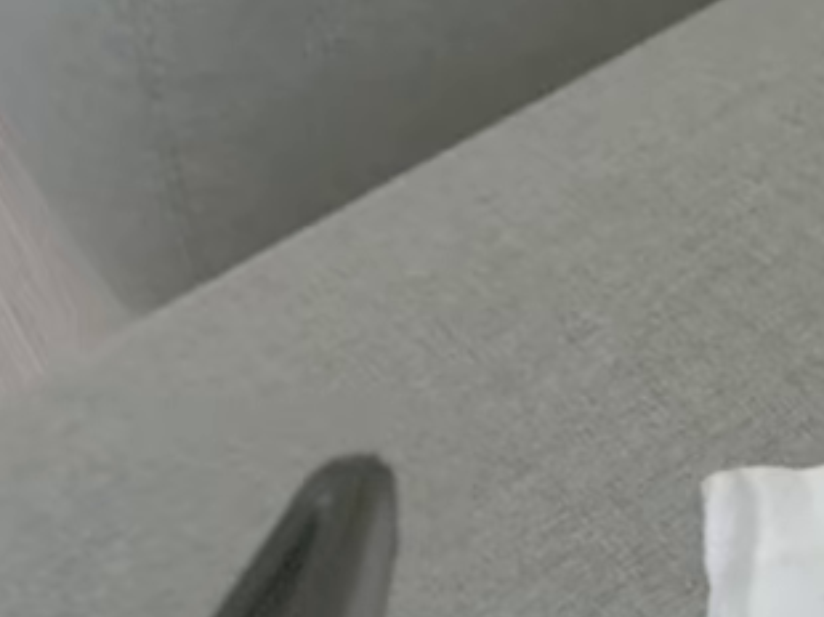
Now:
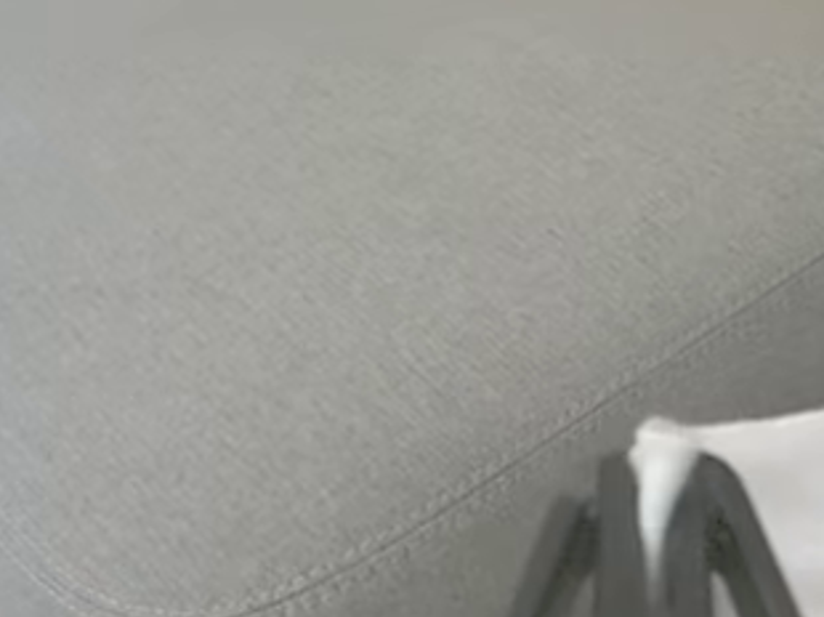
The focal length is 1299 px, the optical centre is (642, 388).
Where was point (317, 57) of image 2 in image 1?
out of view
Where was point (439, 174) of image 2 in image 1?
out of view
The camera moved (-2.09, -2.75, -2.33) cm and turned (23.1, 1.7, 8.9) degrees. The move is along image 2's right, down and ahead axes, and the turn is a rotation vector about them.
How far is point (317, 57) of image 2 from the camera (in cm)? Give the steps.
Same point in image 1: out of view, so can't triangulate
Depth by eye ≈ 65.9 cm
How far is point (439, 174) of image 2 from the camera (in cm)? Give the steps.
Same point in image 1: out of view, so can't triangulate
Depth by eye ≈ 55.5 cm
